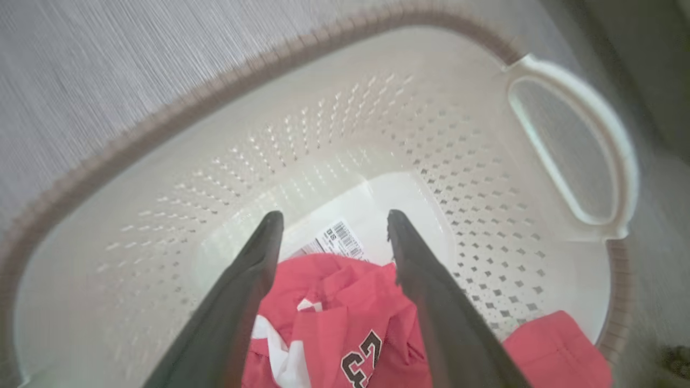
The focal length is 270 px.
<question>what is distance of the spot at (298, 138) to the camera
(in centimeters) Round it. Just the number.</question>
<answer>21</answer>
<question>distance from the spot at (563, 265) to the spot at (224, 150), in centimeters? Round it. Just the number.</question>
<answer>23</answer>
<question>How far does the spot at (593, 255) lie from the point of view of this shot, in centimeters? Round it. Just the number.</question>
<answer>15</answer>
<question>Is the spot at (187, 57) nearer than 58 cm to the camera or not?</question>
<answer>Yes.</answer>
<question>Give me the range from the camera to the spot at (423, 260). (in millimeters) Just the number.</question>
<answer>79</answer>
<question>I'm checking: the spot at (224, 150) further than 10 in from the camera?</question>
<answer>No.</answer>
